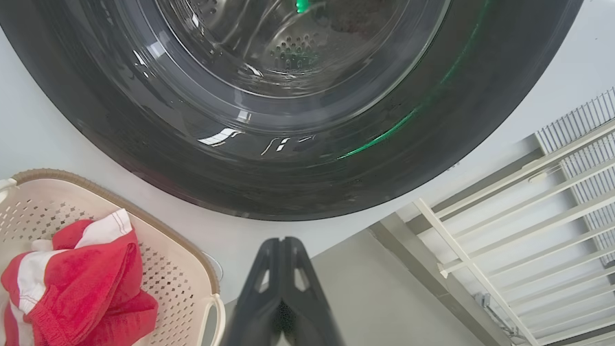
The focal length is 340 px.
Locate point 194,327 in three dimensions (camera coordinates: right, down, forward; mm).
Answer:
(-166, 229, 459)

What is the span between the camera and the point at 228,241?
1.569ft

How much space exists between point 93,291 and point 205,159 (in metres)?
0.20

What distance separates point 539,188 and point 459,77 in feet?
4.89

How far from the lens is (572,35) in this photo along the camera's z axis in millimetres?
321

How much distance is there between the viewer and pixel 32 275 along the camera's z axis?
1.146ft

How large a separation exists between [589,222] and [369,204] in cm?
167.4

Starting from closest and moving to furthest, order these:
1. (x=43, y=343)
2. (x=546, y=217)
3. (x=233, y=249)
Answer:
(x=43, y=343) < (x=233, y=249) < (x=546, y=217)

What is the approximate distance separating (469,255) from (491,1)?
1.72m

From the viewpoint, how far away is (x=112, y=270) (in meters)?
0.37

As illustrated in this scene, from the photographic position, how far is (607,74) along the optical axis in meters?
0.33

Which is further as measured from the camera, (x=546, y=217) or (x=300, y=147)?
(x=546, y=217)

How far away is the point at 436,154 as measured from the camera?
1.210ft

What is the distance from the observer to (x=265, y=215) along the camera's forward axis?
0.41m

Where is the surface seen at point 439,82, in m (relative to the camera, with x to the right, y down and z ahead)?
(0.130, -0.089, 0.352)

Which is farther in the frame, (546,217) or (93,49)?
(546,217)

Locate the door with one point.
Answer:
(281, 77)

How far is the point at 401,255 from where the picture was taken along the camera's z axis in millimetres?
1663
